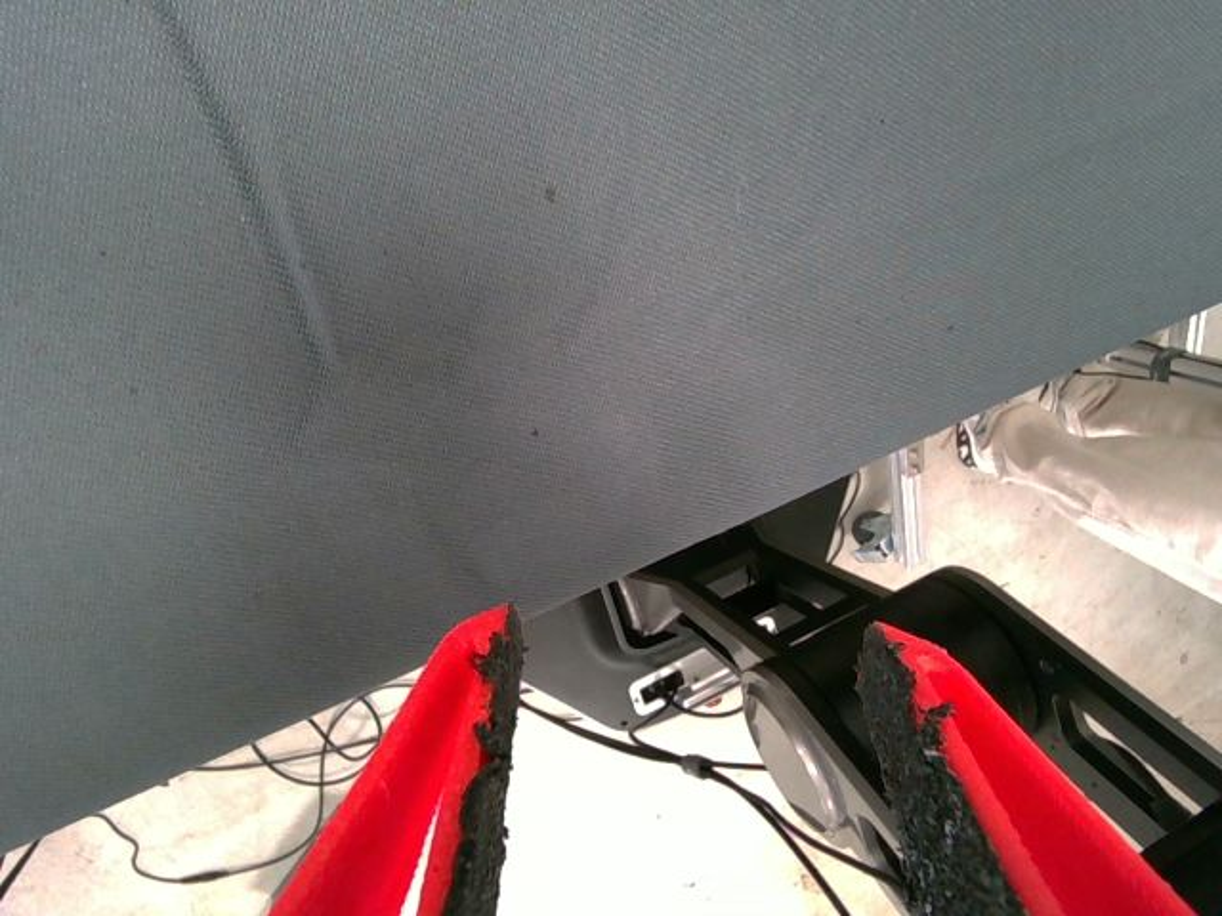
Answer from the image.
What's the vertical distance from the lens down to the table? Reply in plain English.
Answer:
The lens's height over the table is 137 mm.
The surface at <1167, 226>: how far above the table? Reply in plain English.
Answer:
Measured up from the table, the surface at <1167, 226> is at 0 mm.
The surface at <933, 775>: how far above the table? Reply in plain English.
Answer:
Relative to the table, the height of the surface at <933, 775> is 95 mm.
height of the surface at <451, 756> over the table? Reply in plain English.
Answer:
Measured up from the table, the surface at <451, 756> is at 79 mm.
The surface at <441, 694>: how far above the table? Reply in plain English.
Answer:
The surface at <441, 694> is 73 mm above the table.
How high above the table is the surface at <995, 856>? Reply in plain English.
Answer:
Relative to the table, the height of the surface at <995, 856> is 105 mm.
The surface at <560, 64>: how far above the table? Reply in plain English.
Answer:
The surface at <560, 64> is 0 mm above the table.
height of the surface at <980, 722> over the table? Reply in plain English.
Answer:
The surface at <980, 722> is 96 mm above the table.
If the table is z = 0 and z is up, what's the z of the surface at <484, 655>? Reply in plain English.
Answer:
Measured up from the table, the surface at <484, 655> is at 68 mm.
